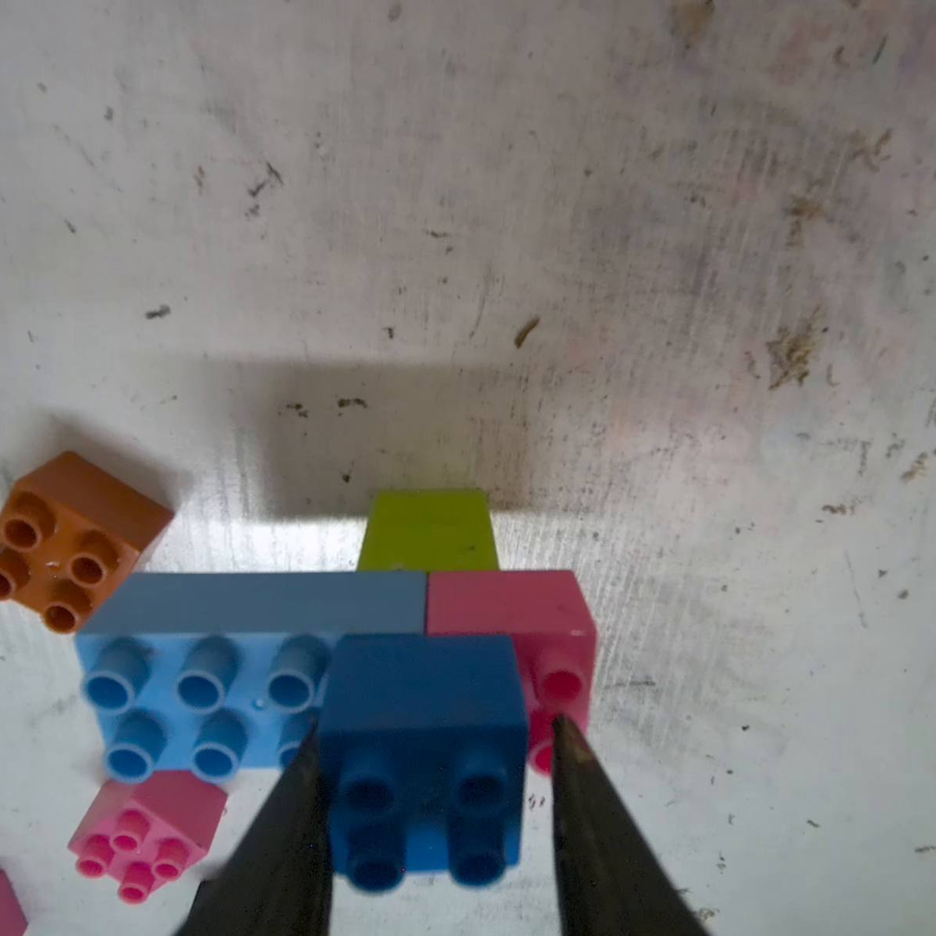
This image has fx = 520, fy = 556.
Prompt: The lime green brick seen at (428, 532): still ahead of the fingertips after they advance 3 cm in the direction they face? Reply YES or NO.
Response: YES.

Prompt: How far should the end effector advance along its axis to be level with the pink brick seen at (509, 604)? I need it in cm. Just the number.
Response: 1.4

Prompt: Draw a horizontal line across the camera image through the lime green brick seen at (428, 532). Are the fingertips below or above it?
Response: Below.

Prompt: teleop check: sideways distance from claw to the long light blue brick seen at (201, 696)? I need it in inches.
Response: 1.8 to the left

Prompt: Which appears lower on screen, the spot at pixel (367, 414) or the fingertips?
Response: The fingertips.

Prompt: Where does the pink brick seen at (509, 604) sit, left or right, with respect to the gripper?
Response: right

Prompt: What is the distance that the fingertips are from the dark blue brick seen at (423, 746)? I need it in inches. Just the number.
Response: 0.9

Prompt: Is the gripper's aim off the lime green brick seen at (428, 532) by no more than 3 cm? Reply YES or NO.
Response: YES.

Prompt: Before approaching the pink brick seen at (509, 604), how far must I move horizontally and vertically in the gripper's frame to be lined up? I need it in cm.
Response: 1.1 to the right, then 2.0 up

